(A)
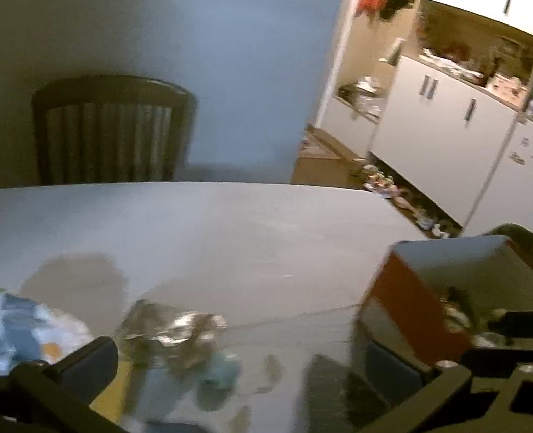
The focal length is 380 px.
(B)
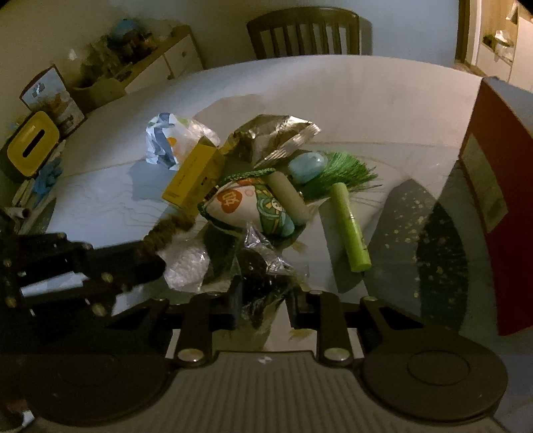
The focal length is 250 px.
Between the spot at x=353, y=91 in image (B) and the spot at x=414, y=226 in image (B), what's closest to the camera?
The spot at x=414, y=226 in image (B).
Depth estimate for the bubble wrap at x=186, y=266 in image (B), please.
18.2 centimeters.
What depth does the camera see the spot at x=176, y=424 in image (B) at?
3.3 centimeters.
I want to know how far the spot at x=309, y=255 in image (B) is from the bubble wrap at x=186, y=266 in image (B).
9.6 centimeters.
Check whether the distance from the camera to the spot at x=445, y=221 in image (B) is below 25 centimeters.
Yes.
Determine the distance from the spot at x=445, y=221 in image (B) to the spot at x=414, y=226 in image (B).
3.4 centimeters.
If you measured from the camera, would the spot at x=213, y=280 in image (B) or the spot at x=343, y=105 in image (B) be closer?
The spot at x=213, y=280 in image (B).
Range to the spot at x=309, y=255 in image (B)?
19.5 centimeters.
